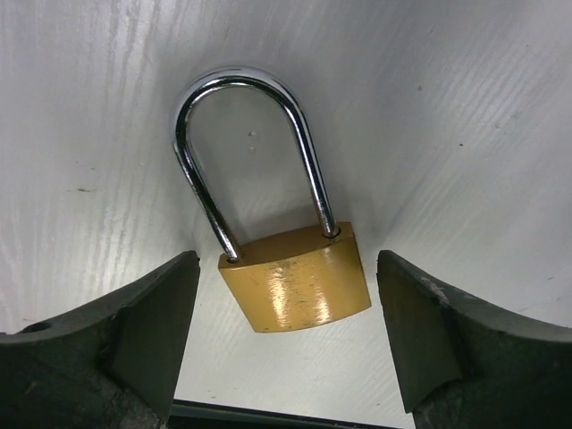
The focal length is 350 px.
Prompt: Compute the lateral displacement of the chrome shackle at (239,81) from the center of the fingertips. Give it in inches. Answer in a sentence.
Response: It's 0.5 inches left.

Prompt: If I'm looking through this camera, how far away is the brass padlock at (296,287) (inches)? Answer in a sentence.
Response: The brass padlock at (296,287) sits about 5.6 inches away.

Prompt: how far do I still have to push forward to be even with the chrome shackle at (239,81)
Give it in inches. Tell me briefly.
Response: 0.8 inches from the fingertips.

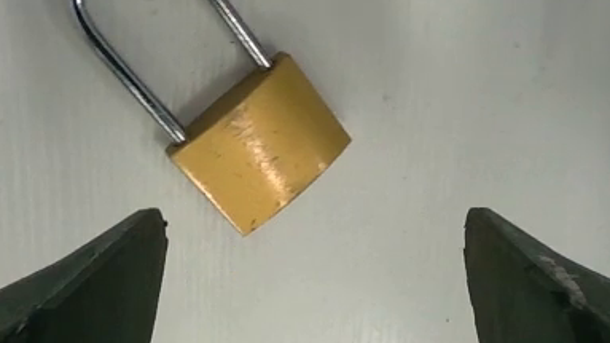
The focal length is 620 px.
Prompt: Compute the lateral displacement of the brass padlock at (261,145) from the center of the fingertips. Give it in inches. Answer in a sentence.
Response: It's 0.7 inches left.

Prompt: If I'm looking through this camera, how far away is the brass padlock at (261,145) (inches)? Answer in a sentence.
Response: The brass padlock at (261,145) sits about 8.8 inches away.

